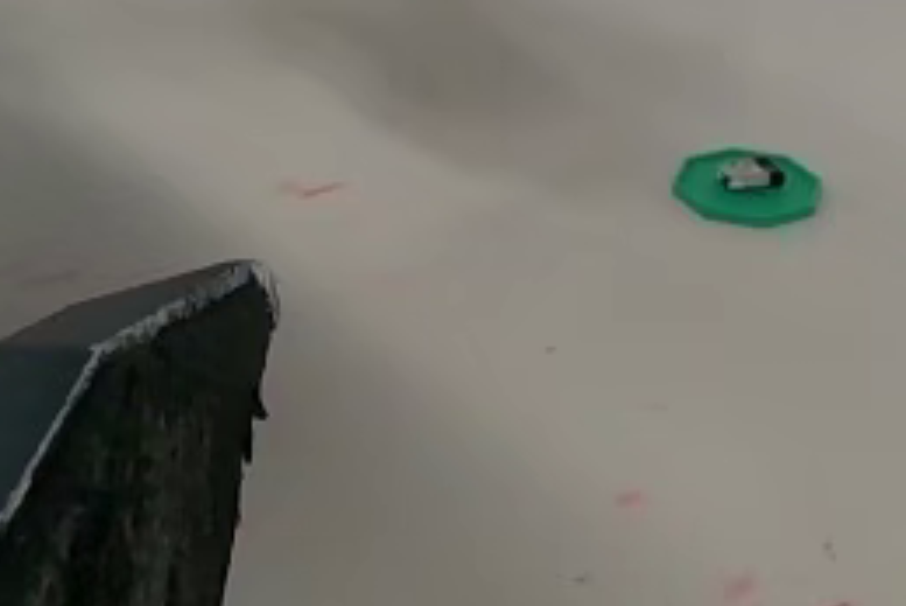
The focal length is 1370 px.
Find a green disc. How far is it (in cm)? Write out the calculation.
Location: (757, 190)
Edge pixels: (677, 177), (819, 198)
Size in the image = √((819 - 677)² + (198 - 177)²) = 144 px
Actual size ≈ 4.6 cm
Distance from the camera = focal length × actual size / size in the image = 1370 × 4.6 / 144 = 43.8 cm
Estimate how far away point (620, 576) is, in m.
0.281
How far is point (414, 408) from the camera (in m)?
0.328
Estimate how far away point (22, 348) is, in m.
0.074
